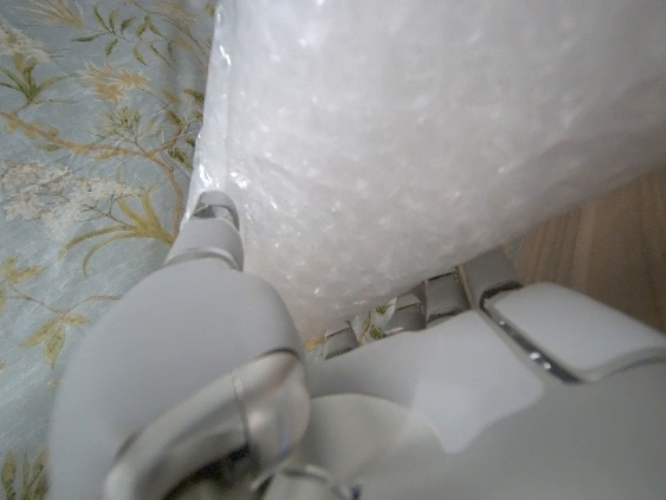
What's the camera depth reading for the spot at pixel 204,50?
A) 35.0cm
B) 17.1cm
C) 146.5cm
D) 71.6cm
D
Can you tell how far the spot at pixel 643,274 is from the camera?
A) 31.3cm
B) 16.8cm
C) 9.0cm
B
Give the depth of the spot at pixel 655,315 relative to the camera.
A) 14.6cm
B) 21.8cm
A
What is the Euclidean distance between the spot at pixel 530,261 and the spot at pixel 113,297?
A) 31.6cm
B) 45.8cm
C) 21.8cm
B
